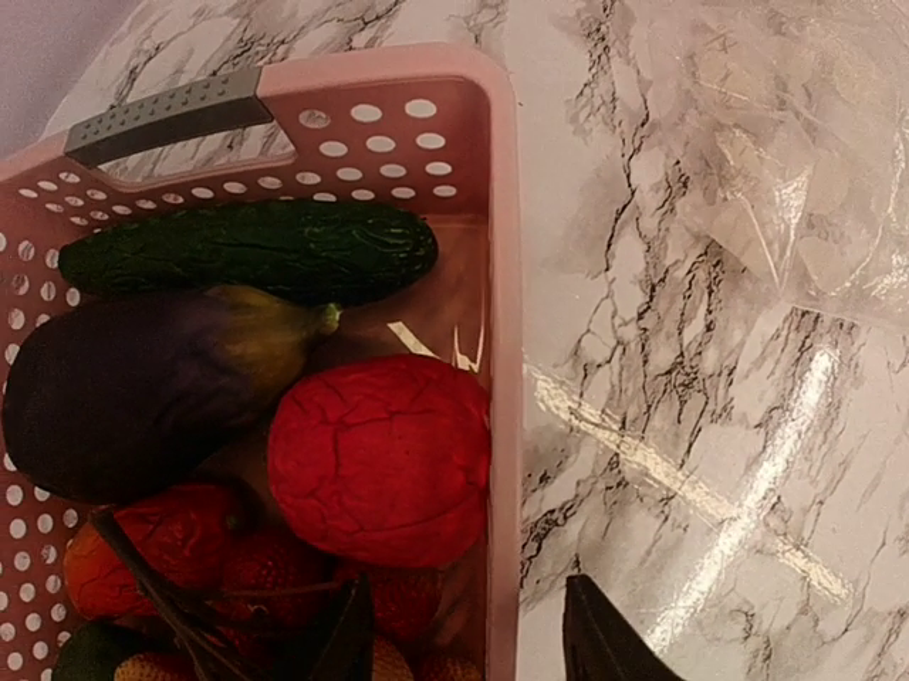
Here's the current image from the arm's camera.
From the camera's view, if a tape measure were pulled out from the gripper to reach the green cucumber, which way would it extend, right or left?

left

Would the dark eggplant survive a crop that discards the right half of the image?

yes

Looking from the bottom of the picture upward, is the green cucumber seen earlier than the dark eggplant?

no

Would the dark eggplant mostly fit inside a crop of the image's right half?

no

